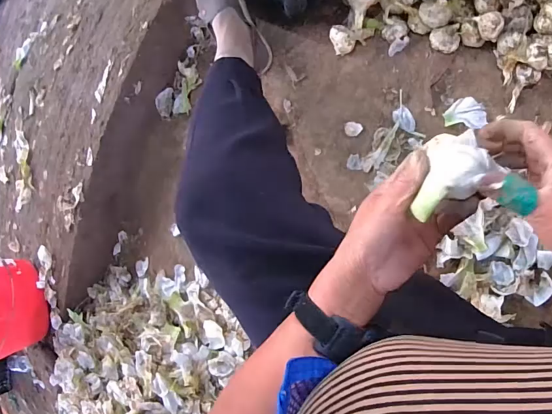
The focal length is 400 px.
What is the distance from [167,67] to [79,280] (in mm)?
535

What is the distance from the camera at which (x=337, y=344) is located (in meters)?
0.309

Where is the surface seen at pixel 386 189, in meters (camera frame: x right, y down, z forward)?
(0.086, -0.013, 0.304)

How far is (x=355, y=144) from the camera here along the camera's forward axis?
2.146 ft

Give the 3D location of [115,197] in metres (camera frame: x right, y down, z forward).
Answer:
(-0.375, -0.017, 0.869)

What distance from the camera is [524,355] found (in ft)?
0.714

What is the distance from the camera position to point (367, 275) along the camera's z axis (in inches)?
12.18

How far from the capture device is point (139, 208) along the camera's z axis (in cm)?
88.8

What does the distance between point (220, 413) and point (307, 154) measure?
0.478 meters

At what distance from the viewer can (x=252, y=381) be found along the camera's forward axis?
1.066 feet

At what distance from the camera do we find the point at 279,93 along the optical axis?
72.0 cm

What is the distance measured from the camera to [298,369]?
0.275 meters

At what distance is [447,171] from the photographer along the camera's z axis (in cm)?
28.5

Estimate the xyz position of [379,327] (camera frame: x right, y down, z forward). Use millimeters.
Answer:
(86, 107, 334)
